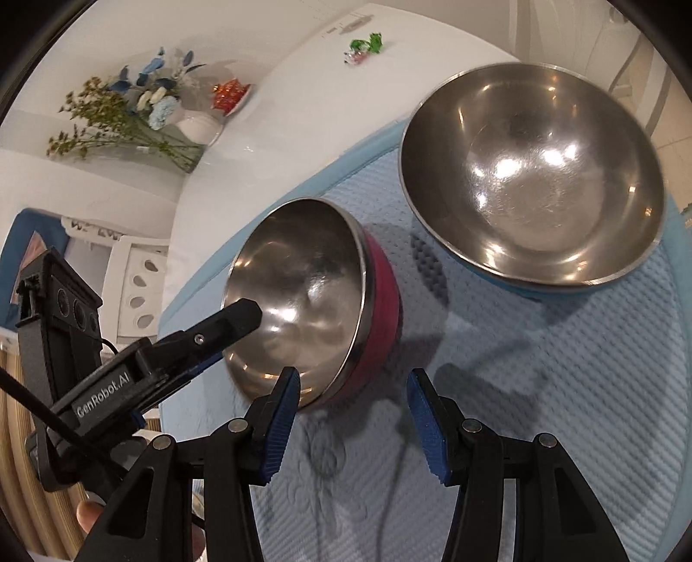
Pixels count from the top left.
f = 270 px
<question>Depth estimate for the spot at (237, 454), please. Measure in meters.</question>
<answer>0.062 m</answer>
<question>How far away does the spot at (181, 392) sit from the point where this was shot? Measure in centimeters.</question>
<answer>34.4 cm</answer>
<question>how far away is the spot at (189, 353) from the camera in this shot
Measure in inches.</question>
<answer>4.0 in</answer>
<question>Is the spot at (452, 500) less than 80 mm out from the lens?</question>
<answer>no</answer>
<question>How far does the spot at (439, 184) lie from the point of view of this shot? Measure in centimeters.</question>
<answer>11.1 cm</answer>
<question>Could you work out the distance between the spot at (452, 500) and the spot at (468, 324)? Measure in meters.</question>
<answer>0.104 m</answer>
